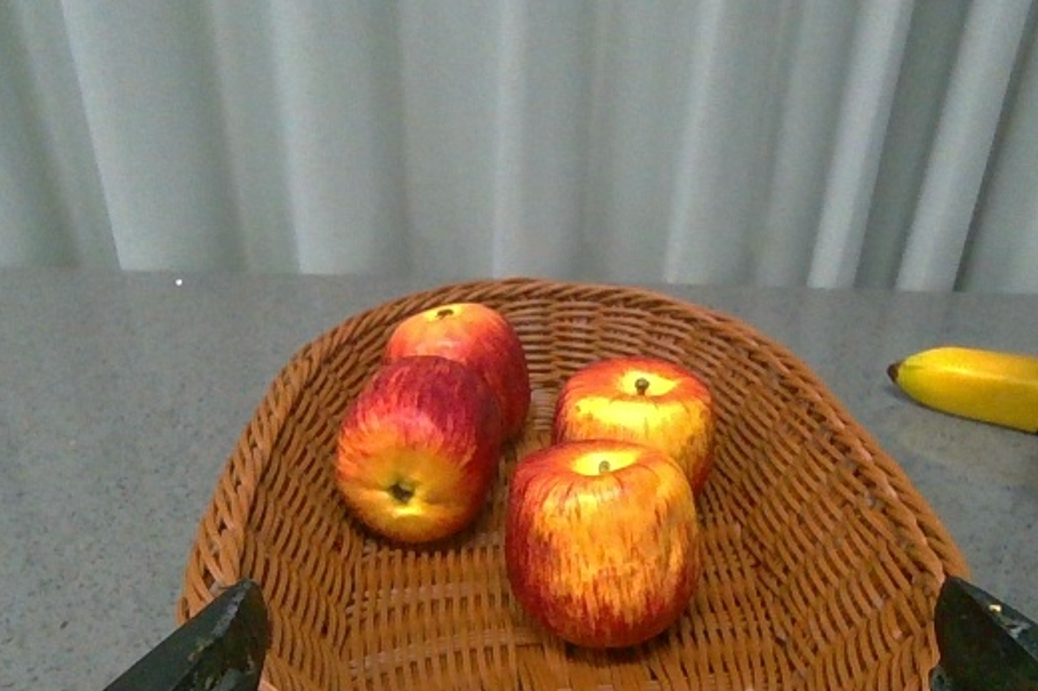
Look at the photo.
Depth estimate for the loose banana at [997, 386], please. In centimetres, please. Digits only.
44.2
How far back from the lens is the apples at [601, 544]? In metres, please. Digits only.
0.254
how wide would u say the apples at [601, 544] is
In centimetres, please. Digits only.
6.5
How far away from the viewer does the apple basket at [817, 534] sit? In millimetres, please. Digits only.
298
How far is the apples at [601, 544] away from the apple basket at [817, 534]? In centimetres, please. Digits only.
9.6
